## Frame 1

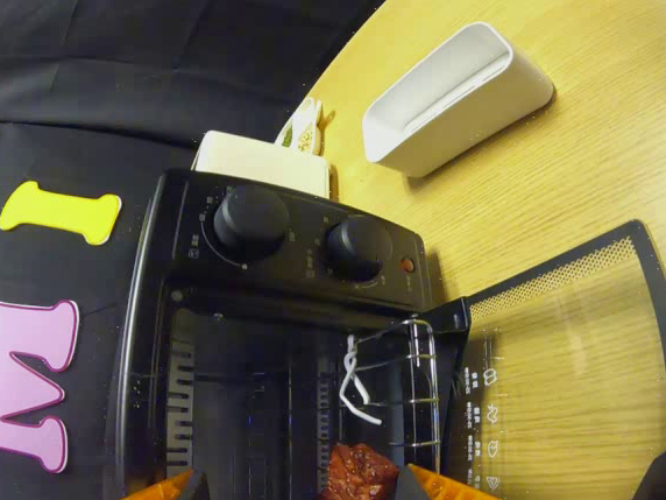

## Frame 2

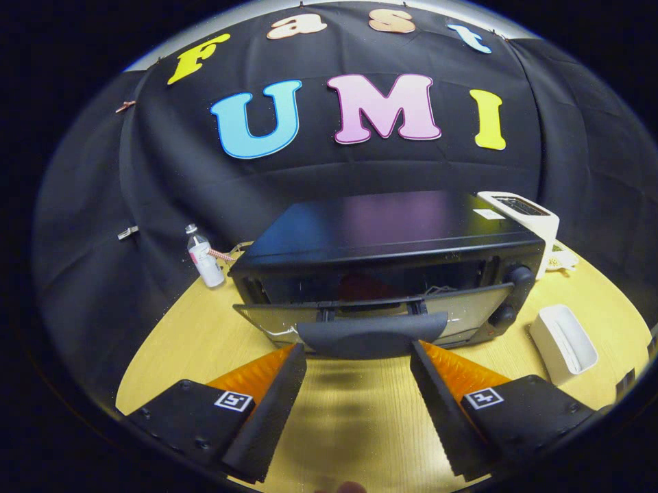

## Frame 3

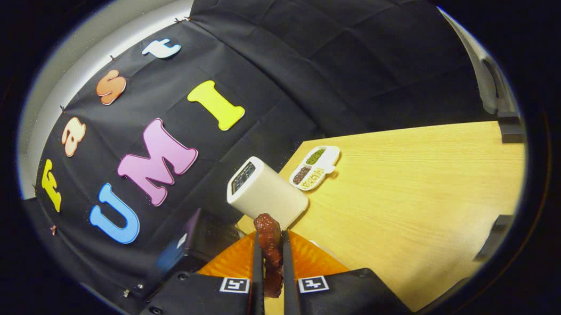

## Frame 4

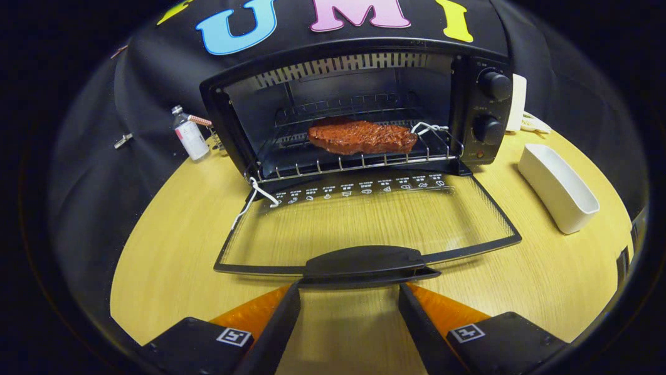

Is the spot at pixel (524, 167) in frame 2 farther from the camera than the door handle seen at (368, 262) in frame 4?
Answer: yes
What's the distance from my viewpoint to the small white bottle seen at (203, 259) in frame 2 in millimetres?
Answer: 487
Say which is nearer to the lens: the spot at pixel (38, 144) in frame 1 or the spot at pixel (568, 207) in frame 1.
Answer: spot at pixel (568, 207) in frame 1
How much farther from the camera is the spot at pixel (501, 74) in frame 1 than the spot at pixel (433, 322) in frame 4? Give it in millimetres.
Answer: 116
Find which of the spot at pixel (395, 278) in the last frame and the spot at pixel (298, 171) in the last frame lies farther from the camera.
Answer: spot at pixel (298, 171) in the last frame
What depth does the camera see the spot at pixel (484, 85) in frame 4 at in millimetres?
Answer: 144
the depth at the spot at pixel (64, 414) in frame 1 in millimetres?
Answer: 489
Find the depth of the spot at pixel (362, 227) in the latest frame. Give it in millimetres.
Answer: 202
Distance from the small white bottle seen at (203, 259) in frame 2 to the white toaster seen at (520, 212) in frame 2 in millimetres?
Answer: 691
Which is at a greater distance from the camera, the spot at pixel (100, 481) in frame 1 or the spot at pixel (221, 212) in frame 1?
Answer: spot at pixel (100, 481) in frame 1
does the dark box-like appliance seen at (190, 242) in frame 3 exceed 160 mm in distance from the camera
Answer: yes
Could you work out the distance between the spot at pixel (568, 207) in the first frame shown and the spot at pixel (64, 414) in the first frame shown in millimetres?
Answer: 761
